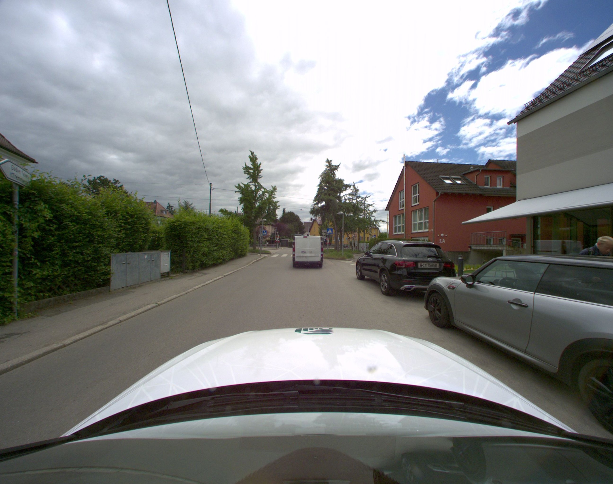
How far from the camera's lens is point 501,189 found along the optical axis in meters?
20.1

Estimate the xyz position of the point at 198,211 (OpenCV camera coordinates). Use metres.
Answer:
(-6.69, -1.72, 13.64)

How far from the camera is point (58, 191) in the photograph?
5.01m

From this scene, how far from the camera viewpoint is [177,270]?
36.3ft

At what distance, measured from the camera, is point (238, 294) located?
6.80 meters

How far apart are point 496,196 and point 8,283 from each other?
27509mm

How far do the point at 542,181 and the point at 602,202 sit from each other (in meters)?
4.87

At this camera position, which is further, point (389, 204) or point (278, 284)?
point (389, 204)

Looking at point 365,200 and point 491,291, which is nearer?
point 491,291

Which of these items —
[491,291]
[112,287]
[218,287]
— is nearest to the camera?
[491,291]

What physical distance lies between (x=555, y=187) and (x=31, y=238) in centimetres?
1592

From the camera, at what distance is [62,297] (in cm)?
537

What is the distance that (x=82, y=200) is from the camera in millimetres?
5835

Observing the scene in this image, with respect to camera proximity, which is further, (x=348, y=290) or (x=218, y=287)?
(x=218, y=287)

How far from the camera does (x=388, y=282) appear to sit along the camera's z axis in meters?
6.62

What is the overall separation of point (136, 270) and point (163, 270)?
1.62 metres

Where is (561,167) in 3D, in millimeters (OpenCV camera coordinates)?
(9440, -2707, 8637)

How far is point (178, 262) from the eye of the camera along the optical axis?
37.0 ft

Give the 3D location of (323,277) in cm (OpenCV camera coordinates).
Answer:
(56, 158, 999)

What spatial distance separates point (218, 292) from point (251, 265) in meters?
8.49

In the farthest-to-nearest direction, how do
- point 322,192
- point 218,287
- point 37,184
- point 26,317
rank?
point 322,192 → point 218,287 → point 37,184 → point 26,317

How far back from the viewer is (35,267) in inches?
193

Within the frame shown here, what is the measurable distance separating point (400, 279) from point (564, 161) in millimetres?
8464
